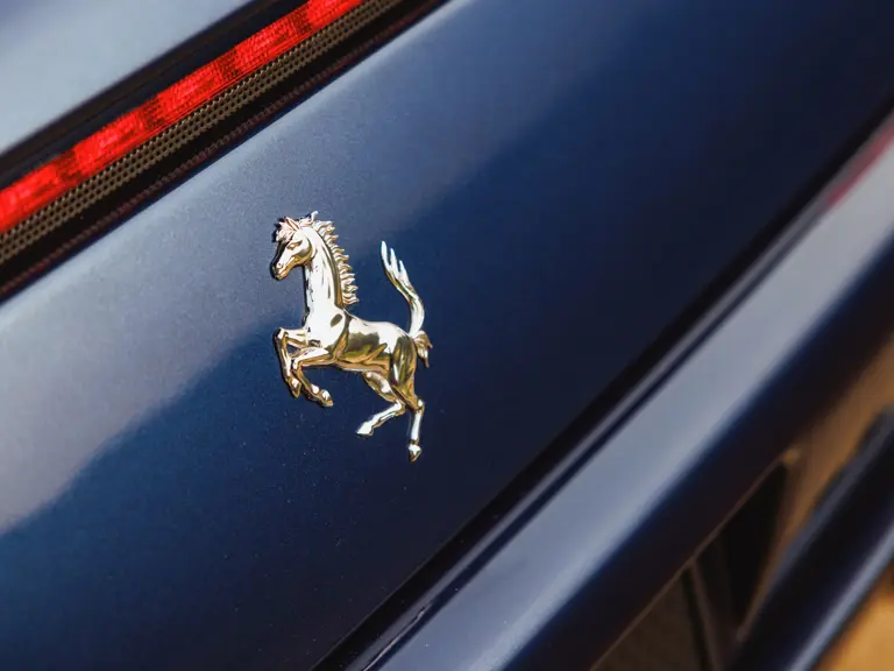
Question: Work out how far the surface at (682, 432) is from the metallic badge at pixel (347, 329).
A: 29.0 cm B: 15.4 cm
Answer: B

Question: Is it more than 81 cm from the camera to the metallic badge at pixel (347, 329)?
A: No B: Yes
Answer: A

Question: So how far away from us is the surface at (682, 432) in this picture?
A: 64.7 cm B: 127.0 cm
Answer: A

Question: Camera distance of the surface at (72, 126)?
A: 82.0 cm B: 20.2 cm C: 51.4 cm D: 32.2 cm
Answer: C

